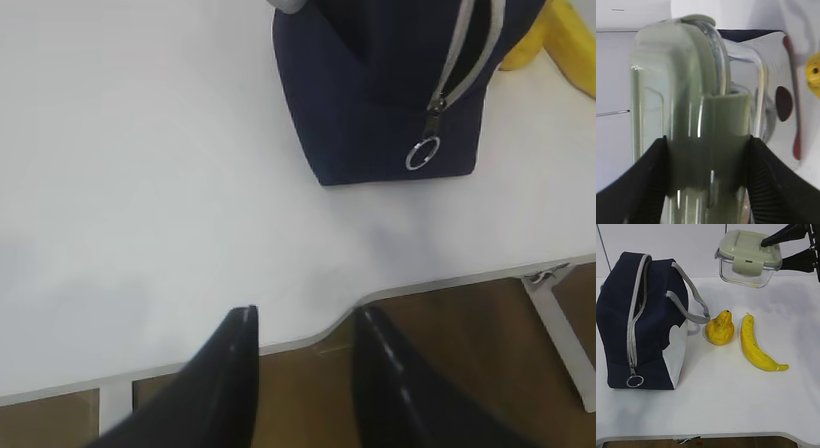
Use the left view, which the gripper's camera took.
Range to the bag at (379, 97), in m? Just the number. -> 0.319
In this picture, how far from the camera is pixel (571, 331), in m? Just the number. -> 1.195
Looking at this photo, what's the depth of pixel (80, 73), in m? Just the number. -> 0.454
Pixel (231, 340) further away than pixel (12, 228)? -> no
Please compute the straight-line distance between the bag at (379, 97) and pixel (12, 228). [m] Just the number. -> 0.272
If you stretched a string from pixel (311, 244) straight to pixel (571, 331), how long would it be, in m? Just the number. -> 1.070
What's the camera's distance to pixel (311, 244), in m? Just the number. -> 0.369
